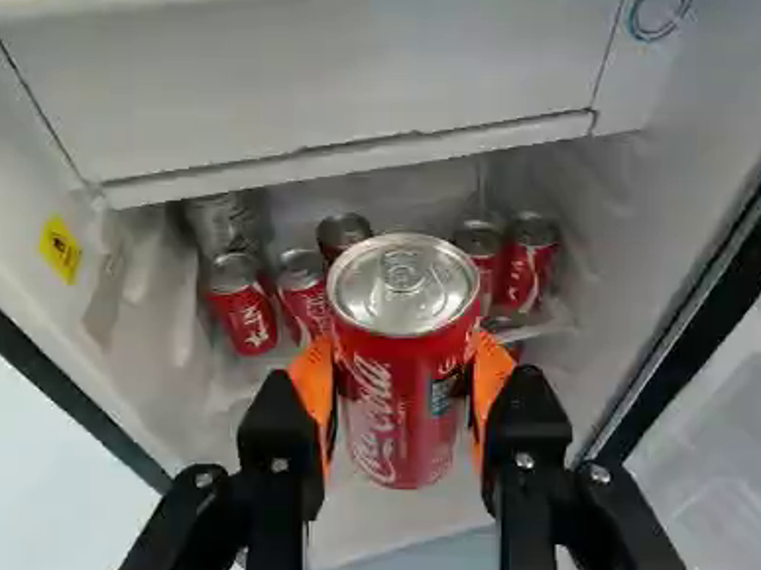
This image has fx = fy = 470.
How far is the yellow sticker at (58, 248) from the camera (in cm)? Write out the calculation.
Actual size ≈ 3.3 cm
Edges: (43, 226), (78, 276)
Size in pixels = √((78 − 43)² + (276 − 226)²) = 61 px
Distance = focal length × actual size ÷ size in pixels = 470 × 3.3 ÷ 61 = 25.4 cm
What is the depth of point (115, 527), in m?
0.73
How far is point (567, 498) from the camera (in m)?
0.12
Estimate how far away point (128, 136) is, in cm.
25.4
